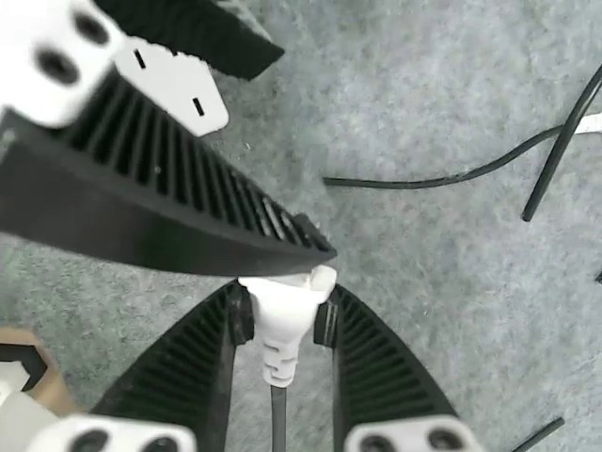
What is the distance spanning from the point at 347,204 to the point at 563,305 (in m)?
0.146

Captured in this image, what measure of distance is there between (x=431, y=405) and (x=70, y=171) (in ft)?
0.248

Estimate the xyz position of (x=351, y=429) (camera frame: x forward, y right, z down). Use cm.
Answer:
(7.9, 0.8, 3.8)

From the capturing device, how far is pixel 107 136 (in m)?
0.063

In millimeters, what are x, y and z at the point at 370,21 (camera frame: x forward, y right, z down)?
(178, 25, -86)

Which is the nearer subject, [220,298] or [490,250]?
[220,298]

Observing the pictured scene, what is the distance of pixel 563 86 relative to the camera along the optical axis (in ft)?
0.672

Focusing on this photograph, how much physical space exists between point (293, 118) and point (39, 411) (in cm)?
15.7

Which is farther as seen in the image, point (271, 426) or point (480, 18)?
point (271, 426)

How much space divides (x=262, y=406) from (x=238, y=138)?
13.6 centimetres

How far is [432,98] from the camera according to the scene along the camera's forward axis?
19.3cm

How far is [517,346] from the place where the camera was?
0.244 meters

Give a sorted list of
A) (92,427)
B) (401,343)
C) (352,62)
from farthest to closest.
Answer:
(352,62) → (401,343) → (92,427)

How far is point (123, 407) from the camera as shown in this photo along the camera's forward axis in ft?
0.262

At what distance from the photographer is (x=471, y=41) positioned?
0.190m

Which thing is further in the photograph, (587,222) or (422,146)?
(587,222)

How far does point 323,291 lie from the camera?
0.121 meters

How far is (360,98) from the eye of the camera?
186 mm

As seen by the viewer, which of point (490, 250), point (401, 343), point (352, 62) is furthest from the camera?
point (490, 250)

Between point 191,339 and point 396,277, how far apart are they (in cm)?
13.5

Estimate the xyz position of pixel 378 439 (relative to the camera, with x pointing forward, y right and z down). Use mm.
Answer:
(75, 12, 37)

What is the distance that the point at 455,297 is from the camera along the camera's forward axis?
0.226 m

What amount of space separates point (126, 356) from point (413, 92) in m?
0.178
